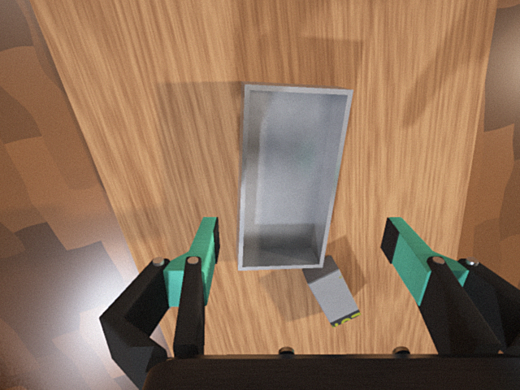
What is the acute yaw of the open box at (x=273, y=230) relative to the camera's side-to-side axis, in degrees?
87
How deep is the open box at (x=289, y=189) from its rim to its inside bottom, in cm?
2
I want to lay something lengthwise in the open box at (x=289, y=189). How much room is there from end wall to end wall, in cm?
12
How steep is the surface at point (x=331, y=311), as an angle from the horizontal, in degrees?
0
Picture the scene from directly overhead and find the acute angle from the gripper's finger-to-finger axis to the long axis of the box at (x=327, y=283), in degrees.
63
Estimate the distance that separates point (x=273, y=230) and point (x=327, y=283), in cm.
6
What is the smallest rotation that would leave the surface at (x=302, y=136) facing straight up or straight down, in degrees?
0
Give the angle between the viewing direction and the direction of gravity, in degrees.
26
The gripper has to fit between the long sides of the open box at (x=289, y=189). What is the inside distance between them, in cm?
6
